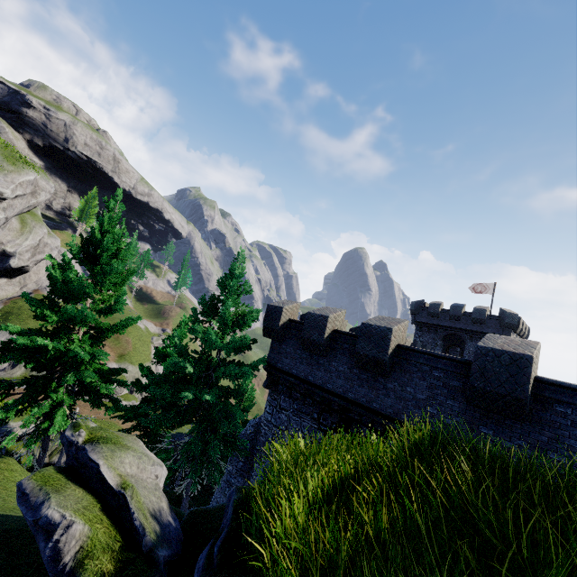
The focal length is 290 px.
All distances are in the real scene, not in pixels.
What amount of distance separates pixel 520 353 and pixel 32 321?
2087 inches

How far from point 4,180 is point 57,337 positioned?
32.0m

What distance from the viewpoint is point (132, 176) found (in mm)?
78562

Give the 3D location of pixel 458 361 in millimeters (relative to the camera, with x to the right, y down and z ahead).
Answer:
(5509, 2382, 9352)

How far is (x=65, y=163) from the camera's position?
6638 cm

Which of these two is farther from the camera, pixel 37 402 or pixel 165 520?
pixel 37 402

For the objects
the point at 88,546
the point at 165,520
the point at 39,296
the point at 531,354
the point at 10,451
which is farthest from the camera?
the point at 39,296

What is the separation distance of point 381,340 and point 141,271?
246ft

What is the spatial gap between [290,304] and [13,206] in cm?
3836

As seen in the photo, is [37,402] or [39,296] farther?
[39,296]

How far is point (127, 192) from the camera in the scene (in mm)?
76812

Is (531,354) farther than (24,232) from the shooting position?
No

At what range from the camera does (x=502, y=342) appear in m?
8.72

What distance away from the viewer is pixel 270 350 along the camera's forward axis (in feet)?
51.0

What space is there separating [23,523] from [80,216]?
7703 centimetres

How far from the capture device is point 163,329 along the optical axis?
6538 centimetres

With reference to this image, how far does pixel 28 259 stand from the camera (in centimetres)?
4359

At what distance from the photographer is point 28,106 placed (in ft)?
196

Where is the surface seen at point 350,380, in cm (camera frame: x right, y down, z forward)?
(254, 376, 1184)

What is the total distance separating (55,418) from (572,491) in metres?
13.7

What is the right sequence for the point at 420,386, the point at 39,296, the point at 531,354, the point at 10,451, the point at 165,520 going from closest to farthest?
the point at 165,520 → the point at 531,354 → the point at 420,386 → the point at 10,451 → the point at 39,296

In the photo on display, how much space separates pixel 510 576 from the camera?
6.96 ft

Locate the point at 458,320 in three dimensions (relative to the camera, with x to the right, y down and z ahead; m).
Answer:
(20.86, 3.93, 35.41)
